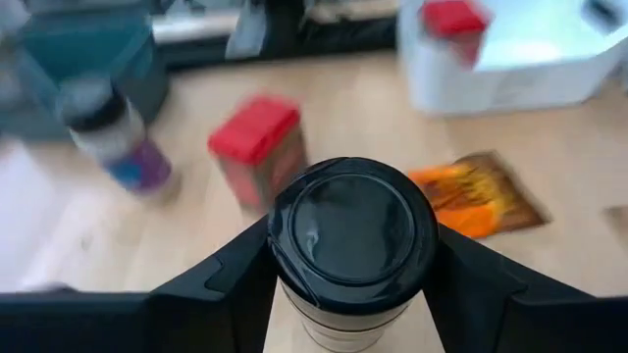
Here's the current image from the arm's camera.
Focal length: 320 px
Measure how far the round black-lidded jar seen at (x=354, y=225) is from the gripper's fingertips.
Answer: 30 millimetres
